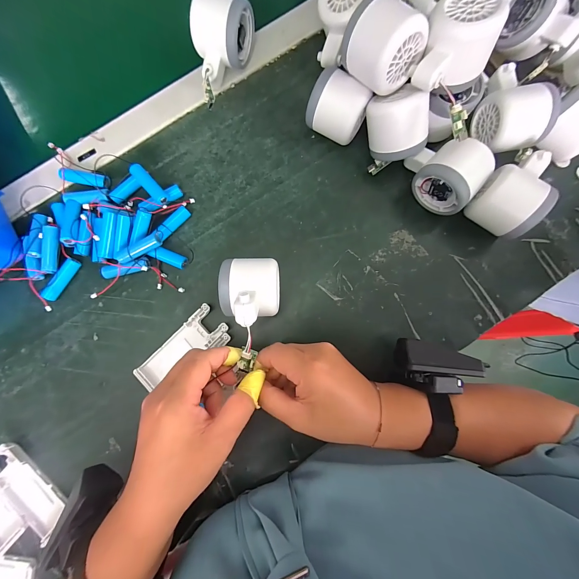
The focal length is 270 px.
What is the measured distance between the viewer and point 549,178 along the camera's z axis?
1.002ft

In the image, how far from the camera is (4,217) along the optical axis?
0.303 m

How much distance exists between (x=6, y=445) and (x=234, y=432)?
274 mm

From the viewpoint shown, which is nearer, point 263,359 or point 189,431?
point 189,431

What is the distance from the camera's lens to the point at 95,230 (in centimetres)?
29.4

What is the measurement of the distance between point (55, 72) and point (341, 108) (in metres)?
0.620

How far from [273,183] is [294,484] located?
1.038ft

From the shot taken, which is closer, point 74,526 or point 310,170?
point 74,526

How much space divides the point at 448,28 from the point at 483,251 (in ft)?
0.689

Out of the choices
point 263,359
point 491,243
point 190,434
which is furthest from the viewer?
point 491,243

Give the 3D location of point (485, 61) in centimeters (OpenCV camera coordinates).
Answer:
(17.9, -20.8, 24.4)

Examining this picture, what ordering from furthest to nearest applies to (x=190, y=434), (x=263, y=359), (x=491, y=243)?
(x=491, y=243) → (x=263, y=359) → (x=190, y=434)

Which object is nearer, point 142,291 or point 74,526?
point 74,526

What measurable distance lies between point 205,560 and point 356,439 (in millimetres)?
155

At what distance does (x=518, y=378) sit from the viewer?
93.0cm

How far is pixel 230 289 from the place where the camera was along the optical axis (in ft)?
0.810

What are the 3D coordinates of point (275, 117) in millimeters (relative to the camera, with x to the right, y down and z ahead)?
(-17, -208, 323)

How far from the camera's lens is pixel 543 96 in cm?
25.8

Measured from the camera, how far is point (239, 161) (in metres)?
0.320

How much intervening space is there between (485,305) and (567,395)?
840 mm

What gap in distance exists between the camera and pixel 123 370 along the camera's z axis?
296mm

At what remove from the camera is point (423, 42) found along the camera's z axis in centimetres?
23.3

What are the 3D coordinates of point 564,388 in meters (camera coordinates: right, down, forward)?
(0.815, 0.295, 0.793)
